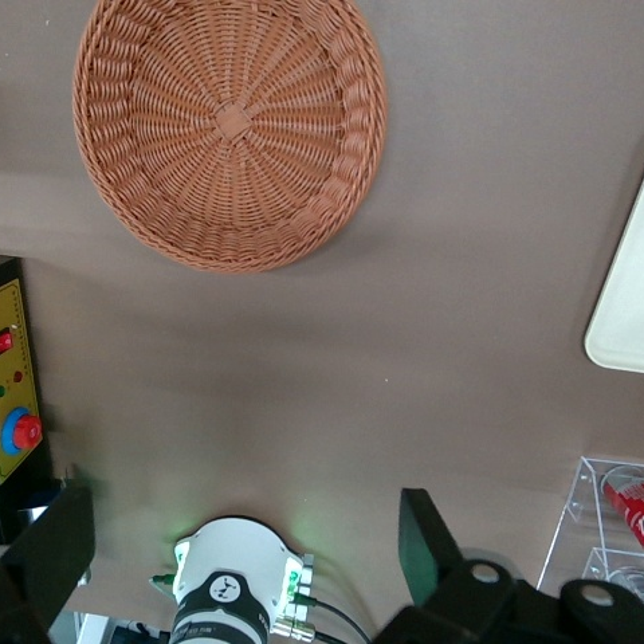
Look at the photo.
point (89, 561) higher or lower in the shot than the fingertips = lower
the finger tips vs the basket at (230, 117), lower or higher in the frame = lower
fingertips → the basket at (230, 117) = 18 inches
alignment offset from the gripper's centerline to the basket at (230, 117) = 2 inches to the left, then 8 inches up
